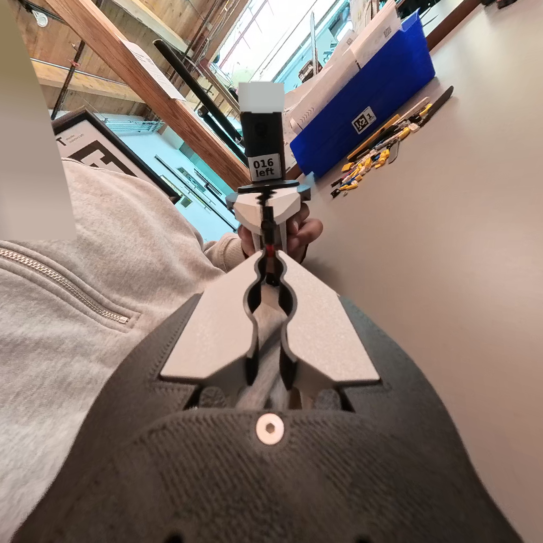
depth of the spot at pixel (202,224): 449.5 cm
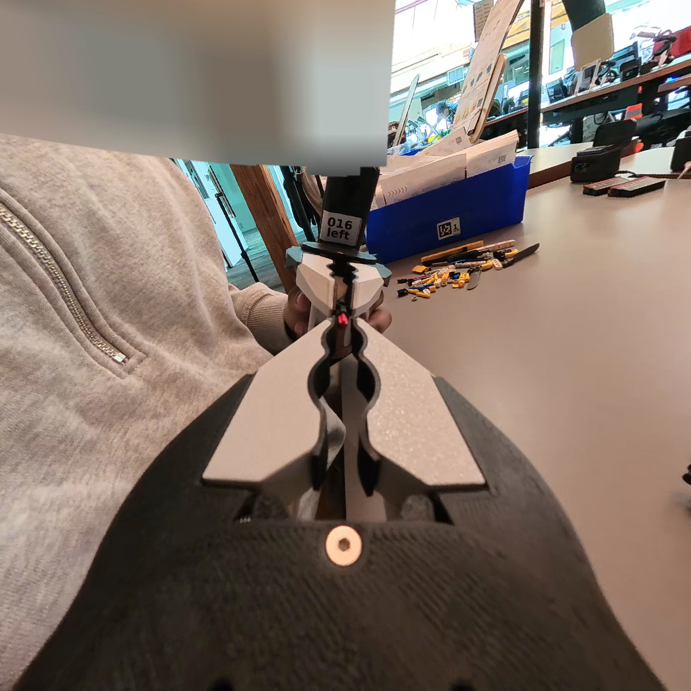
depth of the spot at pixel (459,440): 7.3 cm
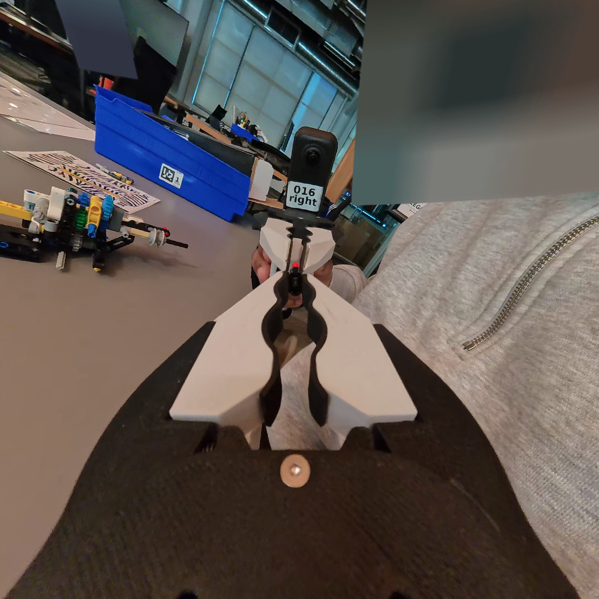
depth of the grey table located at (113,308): 20.8 cm
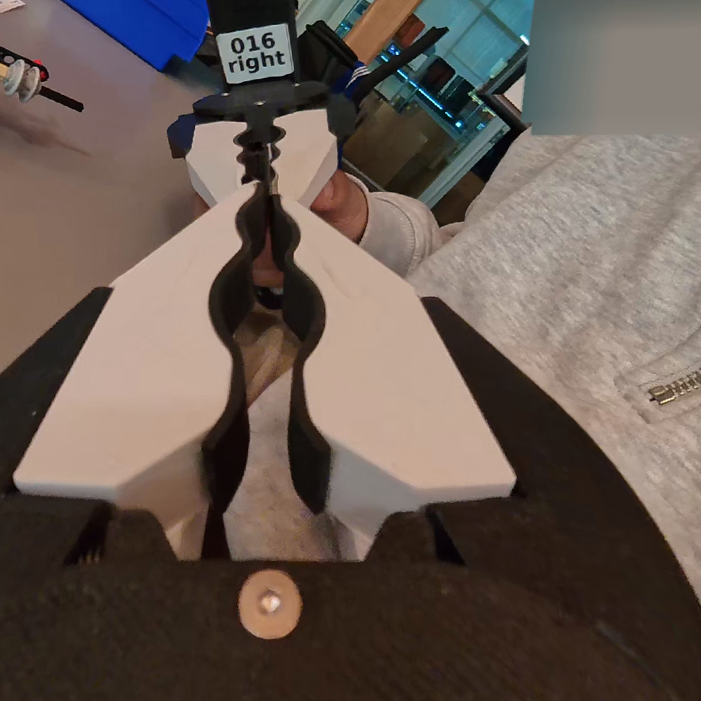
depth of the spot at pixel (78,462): 6.7 cm
